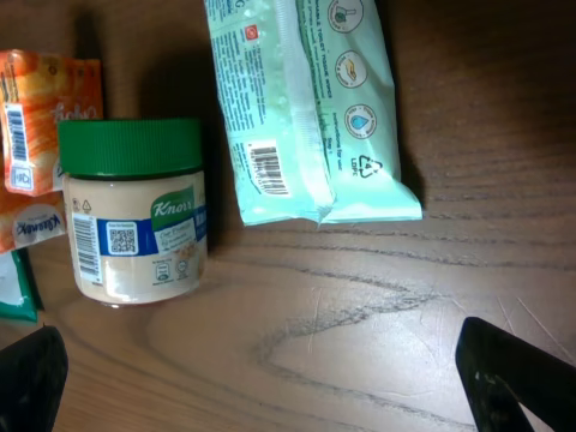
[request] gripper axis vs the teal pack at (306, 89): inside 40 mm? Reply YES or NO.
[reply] NO
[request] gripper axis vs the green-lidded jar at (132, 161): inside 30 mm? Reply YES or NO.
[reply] NO
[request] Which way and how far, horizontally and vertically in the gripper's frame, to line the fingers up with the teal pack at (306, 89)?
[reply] right by 20 mm, then up by 53 mm
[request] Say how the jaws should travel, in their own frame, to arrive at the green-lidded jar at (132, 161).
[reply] left by 50 mm, then up by 25 mm, then forward by 82 mm
